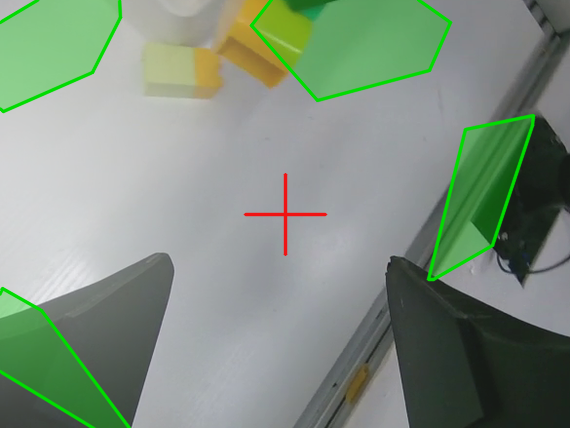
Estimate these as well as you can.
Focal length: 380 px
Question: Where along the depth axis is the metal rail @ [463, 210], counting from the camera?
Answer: approximately 0.459 metres

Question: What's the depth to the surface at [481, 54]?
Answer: approximately 0.488 metres

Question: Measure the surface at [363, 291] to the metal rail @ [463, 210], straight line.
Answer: approximately 0.170 metres

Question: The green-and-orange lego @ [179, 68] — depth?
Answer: approximately 0.306 metres

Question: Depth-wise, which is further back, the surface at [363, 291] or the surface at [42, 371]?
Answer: the surface at [363, 291]

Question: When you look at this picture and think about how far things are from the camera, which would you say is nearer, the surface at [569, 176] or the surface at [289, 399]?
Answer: the surface at [289, 399]

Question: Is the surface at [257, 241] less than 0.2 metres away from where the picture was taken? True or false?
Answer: false

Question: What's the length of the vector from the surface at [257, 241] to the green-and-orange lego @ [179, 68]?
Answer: approximately 0.159 metres

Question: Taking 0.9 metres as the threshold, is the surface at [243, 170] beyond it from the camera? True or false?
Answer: false

